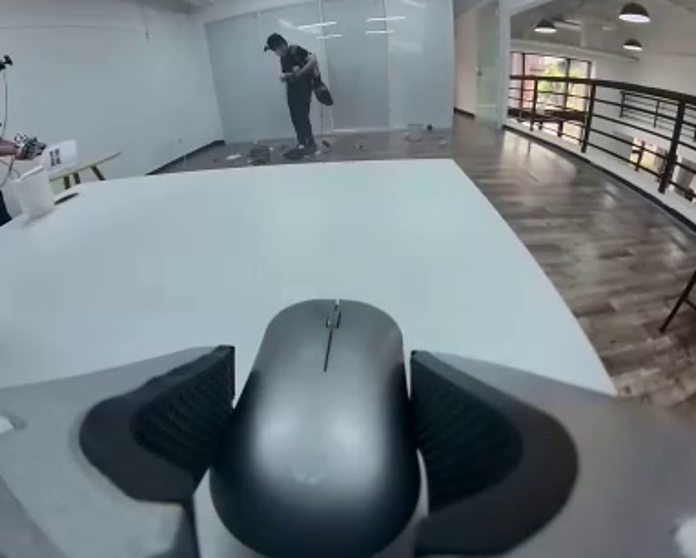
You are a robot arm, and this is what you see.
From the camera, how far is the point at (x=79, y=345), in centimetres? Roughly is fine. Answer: 14 centimetres.
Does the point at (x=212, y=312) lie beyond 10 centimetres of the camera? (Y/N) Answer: Y
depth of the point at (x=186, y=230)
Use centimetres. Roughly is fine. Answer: Estimated at 26 centimetres.
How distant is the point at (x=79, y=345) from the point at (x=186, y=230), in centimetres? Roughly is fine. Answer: approx 15 centimetres
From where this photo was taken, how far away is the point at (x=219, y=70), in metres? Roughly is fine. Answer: Its depth is about 3.44 metres.
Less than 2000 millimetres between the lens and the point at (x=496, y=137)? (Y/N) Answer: N
